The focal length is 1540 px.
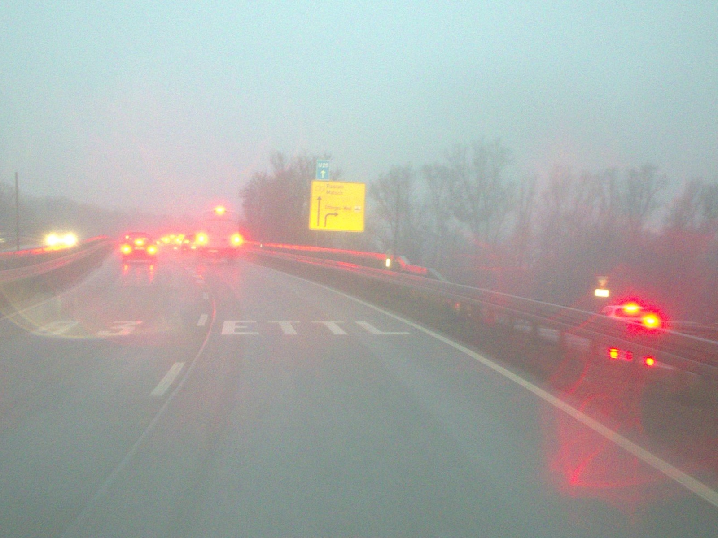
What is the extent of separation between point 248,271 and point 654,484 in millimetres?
59668

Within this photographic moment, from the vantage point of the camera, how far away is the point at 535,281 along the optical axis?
75.6 metres

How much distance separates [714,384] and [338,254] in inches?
2167

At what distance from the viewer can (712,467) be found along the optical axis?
34.0ft

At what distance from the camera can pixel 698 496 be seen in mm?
9448

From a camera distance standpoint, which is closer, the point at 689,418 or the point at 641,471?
the point at 641,471

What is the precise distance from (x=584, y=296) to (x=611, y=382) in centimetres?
5981

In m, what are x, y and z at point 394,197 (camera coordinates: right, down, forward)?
(1.62, -3.19, 69.43)

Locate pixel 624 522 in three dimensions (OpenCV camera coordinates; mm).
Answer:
(1467, 1388, 8503)

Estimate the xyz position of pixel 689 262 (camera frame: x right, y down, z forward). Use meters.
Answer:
(16.02, -0.32, 74.63)

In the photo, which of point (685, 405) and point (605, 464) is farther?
point (685, 405)

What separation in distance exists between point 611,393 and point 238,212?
5517cm

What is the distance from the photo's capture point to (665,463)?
10.5 m

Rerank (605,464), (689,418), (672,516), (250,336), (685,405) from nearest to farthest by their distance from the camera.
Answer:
(672,516) → (605,464) → (689,418) → (685,405) → (250,336)

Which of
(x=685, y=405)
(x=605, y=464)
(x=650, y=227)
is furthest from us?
(x=650, y=227)

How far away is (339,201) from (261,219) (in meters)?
3.62

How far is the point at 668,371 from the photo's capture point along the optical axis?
16.6 metres

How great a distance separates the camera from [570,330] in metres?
75.4

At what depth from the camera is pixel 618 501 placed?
29.6 ft

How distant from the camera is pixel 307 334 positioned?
69.3 metres

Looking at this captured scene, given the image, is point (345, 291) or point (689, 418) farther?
point (345, 291)

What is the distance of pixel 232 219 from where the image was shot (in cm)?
6923

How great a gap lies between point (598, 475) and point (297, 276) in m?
59.6
